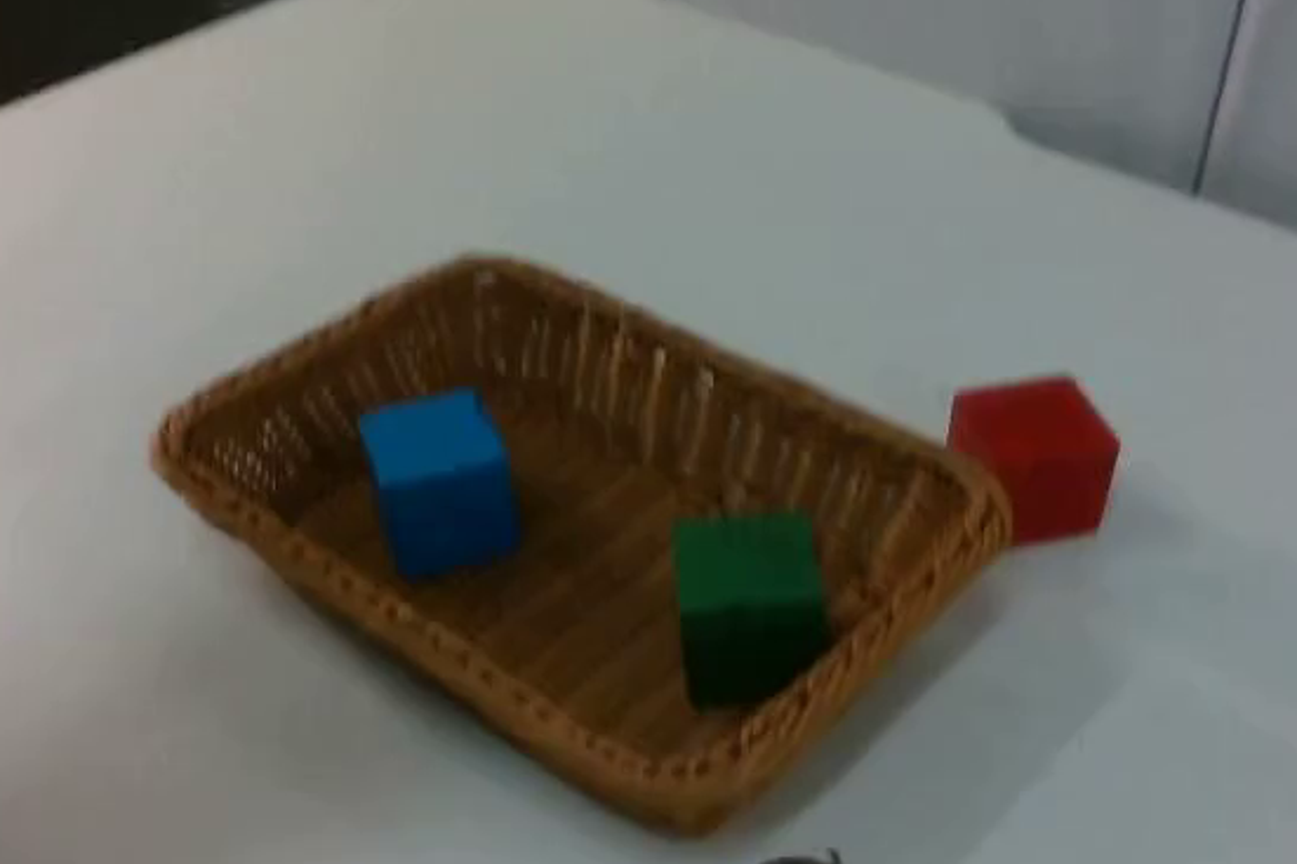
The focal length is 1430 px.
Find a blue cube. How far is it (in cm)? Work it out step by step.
Location: (441, 469)
Endpoints: (423, 399), (461, 567)
Size in pixels = √((461 − 423)² + (567 − 399)²) = 172 px
Physical size ≈ 6.7 cm
Depth = focal length × physical size ÷ size in pixels = 1430 × 6.7 ÷ 172 = 55.7 cm
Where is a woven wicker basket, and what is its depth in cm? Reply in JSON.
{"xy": [639, 427], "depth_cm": 61.1}
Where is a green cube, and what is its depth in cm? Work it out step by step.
Location: (754, 627)
Endpoints: (681, 615), (824, 601)
Size in pixels = √((824 − 681)² + (615 − 601)²) = 144 px
Physical size ≈ 4.7 cm
Depth = focal length × physical size ÷ size in pixels = 1430 × 4.7 ÷ 144 = 46.7 cm
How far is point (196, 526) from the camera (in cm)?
60.6
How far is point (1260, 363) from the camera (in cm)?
66.2
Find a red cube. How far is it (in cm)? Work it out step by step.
Location: (1036, 432)
Endpoints: (997, 387), (1093, 530)
Size in pixels = √((1093 − 997)² + (530 − 387)²) = 172 px
Physical size ≈ 6.8 cm
Depth = focal length × physical size ÷ size in pixels = 1430 × 6.8 ÷ 172 = 56.5 cm
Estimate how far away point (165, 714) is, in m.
0.529
